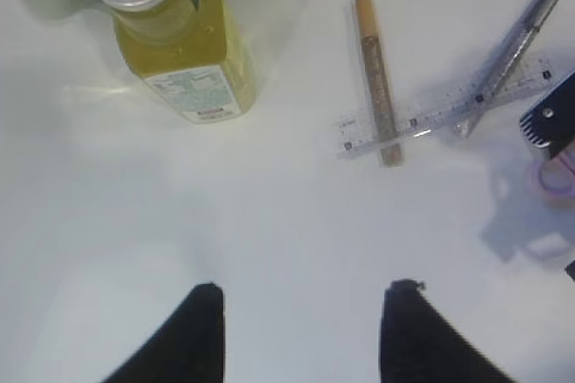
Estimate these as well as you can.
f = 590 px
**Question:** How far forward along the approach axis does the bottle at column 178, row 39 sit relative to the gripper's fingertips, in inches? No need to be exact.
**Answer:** Roughly 8 in

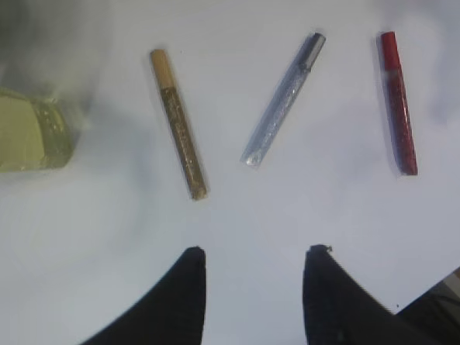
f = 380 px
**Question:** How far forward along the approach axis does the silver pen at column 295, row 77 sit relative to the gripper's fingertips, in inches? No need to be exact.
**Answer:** Roughly 10 in

